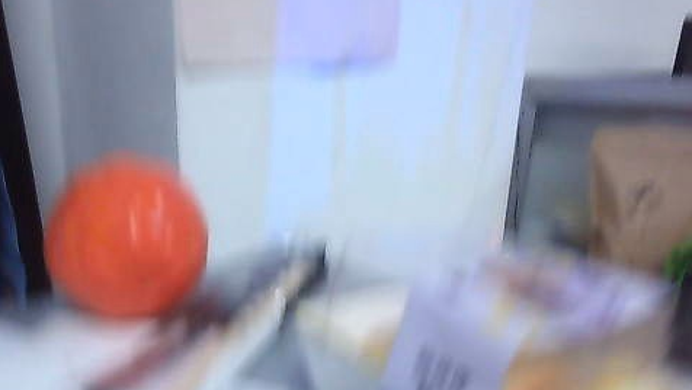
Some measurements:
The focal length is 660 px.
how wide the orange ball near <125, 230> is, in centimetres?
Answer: 7.2 centimetres
